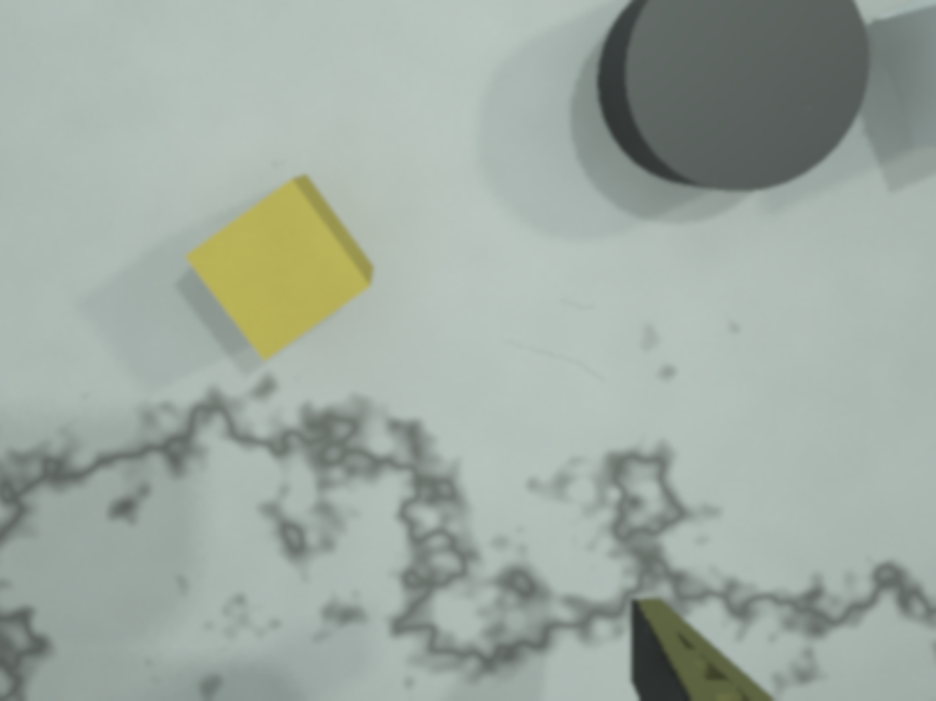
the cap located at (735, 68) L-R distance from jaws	2.7 inches to the right.
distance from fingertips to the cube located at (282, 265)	2.3 inches.
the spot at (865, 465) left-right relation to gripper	Right.
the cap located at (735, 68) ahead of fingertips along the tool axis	0.6 inches.
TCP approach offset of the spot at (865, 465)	1.5 inches.
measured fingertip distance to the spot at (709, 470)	3.3 inches.
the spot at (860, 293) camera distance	6.1 inches.
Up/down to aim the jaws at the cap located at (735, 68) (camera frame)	Up.
